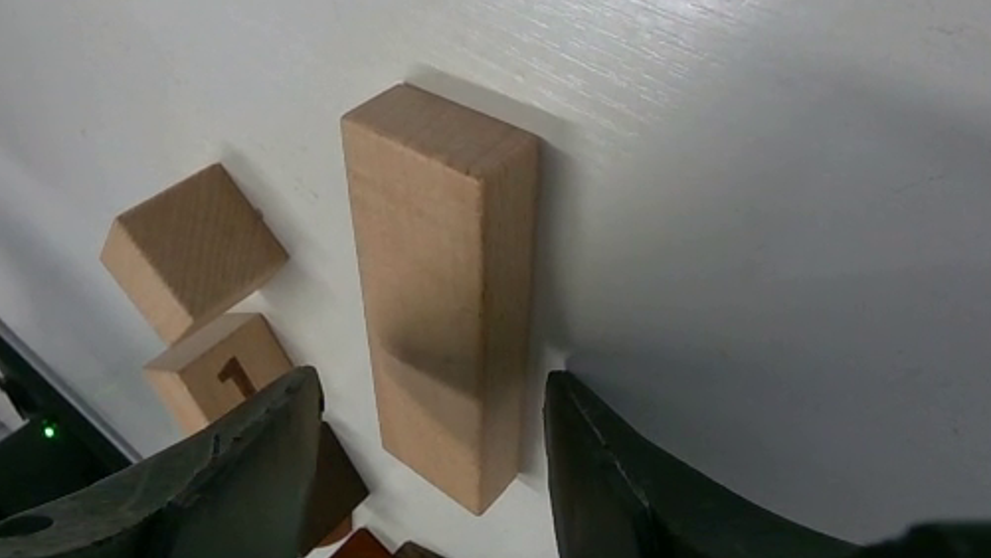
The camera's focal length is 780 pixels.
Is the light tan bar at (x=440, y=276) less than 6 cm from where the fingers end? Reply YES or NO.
YES.
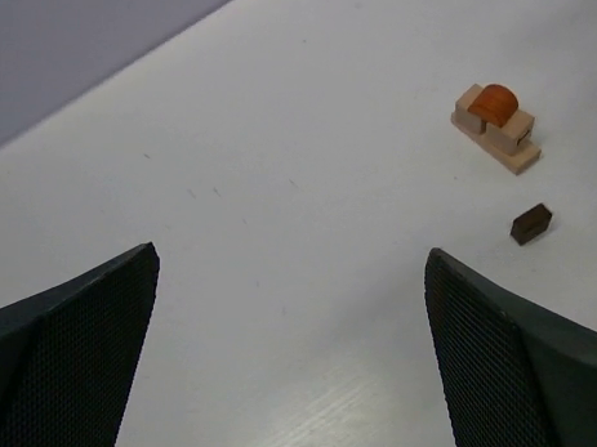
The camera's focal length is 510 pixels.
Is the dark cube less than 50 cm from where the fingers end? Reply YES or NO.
YES.
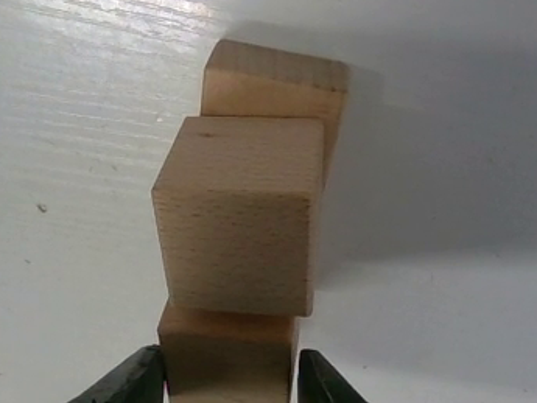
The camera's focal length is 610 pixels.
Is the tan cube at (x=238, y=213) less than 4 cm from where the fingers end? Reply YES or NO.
NO.
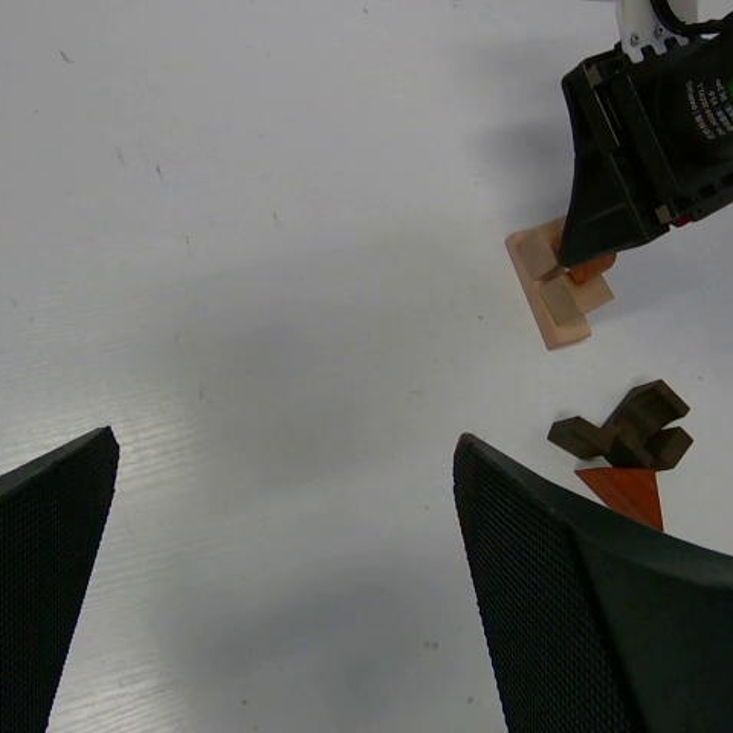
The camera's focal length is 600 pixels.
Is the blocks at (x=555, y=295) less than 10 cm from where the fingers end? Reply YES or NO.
NO.
